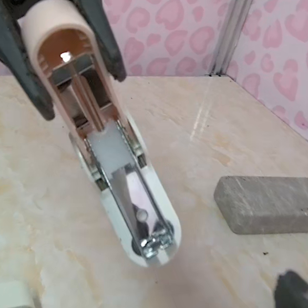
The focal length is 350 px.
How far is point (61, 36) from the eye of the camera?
103 mm

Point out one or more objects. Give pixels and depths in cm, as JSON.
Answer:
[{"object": "grey block", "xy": [280, 204], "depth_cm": 48.3}]

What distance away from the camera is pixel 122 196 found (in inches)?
5.85

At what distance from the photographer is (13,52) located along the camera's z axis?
3.98 inches

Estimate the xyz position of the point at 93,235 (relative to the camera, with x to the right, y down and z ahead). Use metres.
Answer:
(-0.069, 0.082, 0.409)

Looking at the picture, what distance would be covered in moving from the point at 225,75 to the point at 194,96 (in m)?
0.231

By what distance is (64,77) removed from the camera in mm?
116

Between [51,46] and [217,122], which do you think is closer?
[51,46]

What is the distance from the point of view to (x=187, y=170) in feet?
1.784

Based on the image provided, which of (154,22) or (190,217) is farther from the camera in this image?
(154,22)

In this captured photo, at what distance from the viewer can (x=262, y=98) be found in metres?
0.839

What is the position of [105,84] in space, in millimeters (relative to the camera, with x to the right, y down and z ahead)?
(-18, -24, 125)

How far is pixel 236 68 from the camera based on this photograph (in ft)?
2.954

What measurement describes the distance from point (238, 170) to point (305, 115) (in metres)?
0.265

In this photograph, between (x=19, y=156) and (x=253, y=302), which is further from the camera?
(x=19, y=156)

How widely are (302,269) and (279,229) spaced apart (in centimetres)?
4.7

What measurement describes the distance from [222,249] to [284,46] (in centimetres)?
50.0

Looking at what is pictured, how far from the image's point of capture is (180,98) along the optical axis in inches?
28.32
